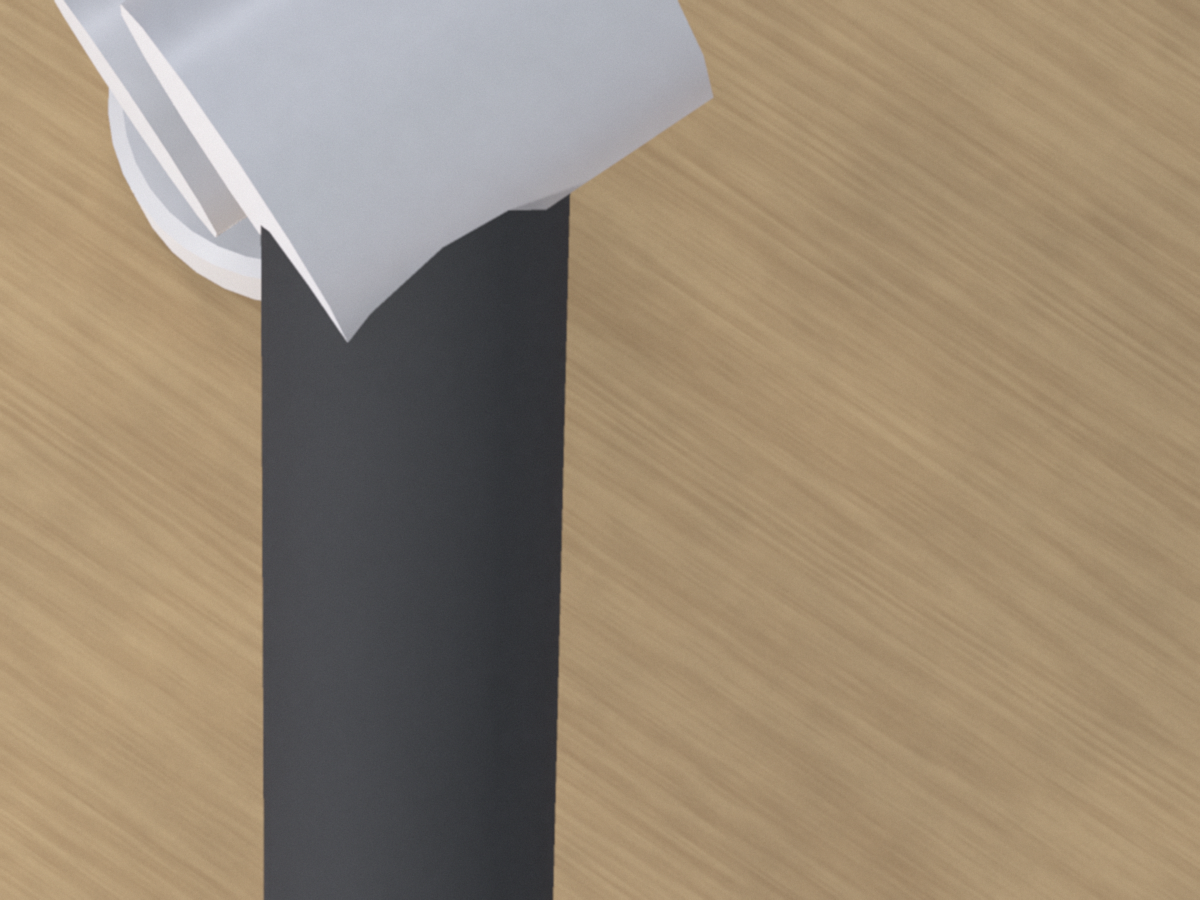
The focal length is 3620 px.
Q: What is the depth value of the point at (587, 148)?
Options: 25in | 5in | 53in | 12in
A: 25in
Q: How far from the camera would you say the point at (481, 898) is?
Options: 13in | 106in | 26in | 53in
A: 26in
Q: How much distance separates the camera from the point at (313, 328)?
Options: 49in | 13in | 25in
A: 25in
Q: how far is it the point at (459, 26) to the point at (906, 202)
Options: 19in | 40in | 28in | 13in
A: 13in
Q: nearer the camera? the point at (906, 202) or the point at (273, 37)
Options: the point at (273, 37) | the point at (906, 202)
A: the point at (273, 37)
Q: Is the point at (459, 26) more distant from the camera than 14in?
Options: Yes | No
A: Yes
